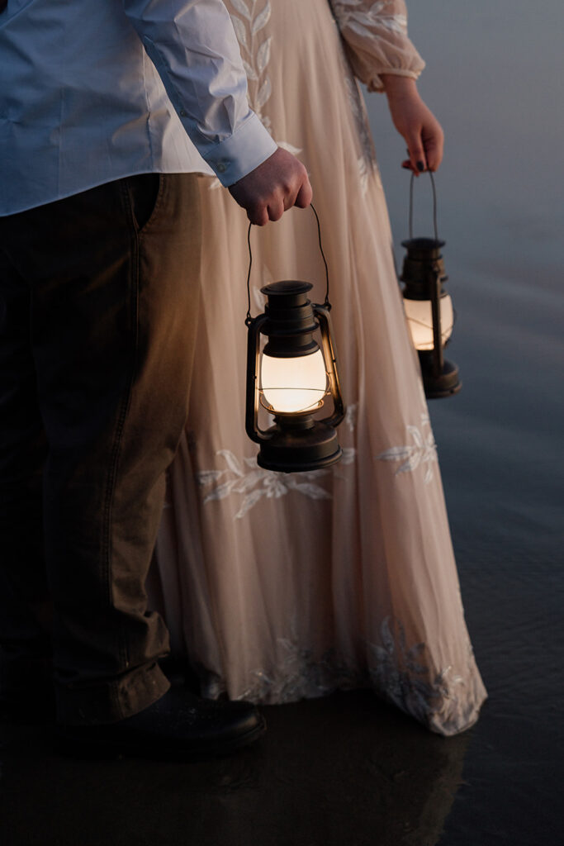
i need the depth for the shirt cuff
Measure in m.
around 1.93 meters
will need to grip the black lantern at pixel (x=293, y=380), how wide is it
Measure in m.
around 0.12 meters
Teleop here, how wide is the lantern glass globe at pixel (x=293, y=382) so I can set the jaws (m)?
around 0.09 meters
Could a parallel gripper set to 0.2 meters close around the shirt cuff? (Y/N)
Y
